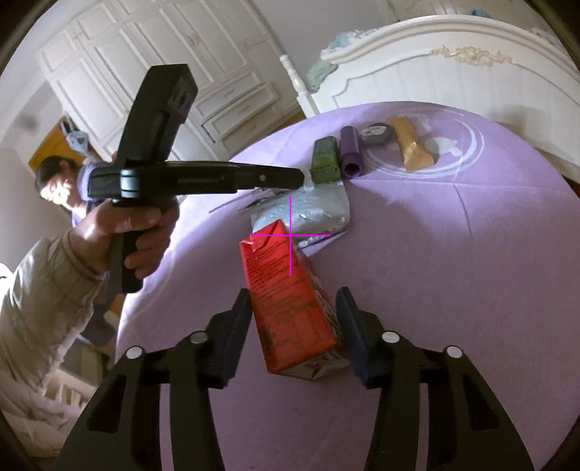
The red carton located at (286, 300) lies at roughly 10.7 centimetres from the camera.
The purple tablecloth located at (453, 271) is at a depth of 11.6 centimetres.
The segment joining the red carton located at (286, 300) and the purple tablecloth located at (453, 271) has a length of 10.8 centimetres.
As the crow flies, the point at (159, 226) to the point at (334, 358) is 17.8 centimetres.
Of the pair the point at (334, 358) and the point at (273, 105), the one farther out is the point at (273, 105).
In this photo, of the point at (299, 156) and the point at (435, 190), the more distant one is the point at (299, 156).
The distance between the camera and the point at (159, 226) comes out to 18.0 centimetres.
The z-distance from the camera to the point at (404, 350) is 6.5 centimetres.
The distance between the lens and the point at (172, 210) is 18.2 centimetres.
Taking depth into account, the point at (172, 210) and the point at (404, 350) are 20.0 centimetres apart.
